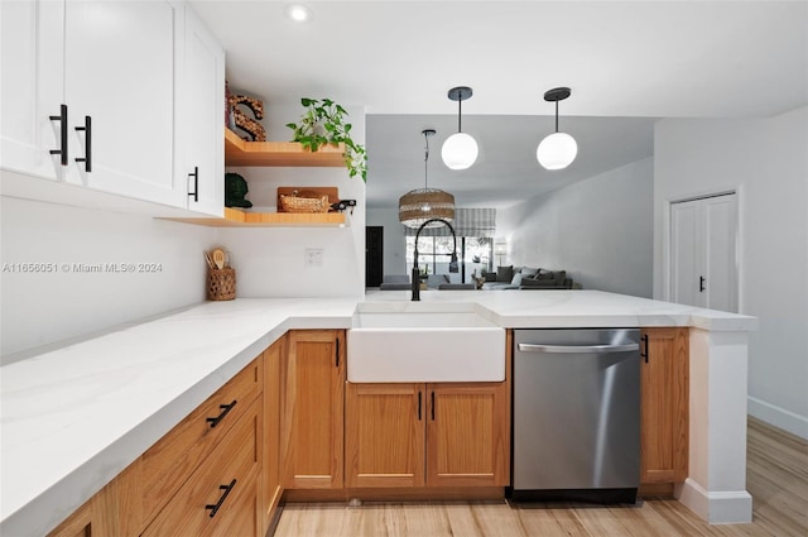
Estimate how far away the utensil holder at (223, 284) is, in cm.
224.8
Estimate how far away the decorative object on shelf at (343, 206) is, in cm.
229.1
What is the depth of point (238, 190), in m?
2.264
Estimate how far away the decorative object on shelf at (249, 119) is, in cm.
221.5
